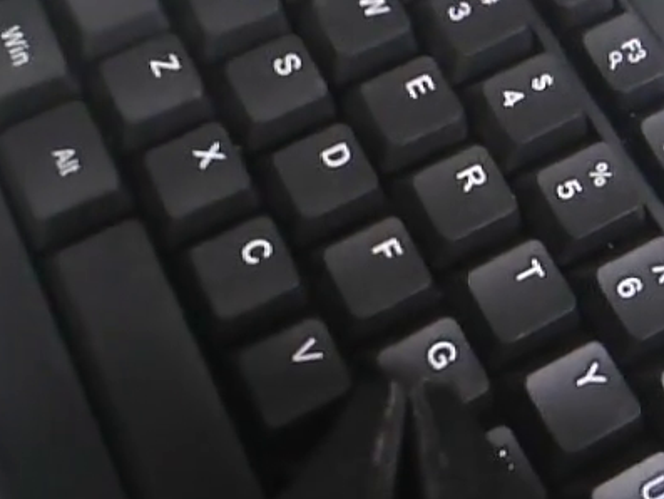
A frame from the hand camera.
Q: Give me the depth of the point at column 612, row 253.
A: 13.4 centimetres
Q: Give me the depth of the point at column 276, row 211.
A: 13.9 centimetres
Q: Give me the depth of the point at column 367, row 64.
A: 14.6 centimetres
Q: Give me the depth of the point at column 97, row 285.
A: 13.6 centimetres
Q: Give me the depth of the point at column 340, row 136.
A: 14.1 centimetres
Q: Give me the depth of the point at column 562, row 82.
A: 14.2 centimetres
